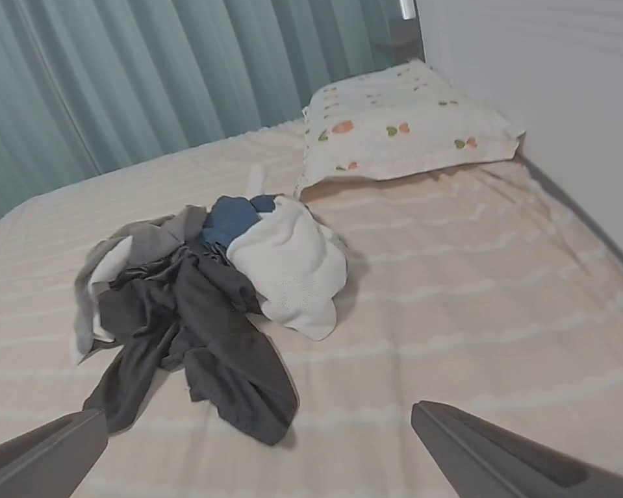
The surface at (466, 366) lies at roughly 0.324m from the camera.
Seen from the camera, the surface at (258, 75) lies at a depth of 1.408m.
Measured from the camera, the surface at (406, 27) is 1.118m away.
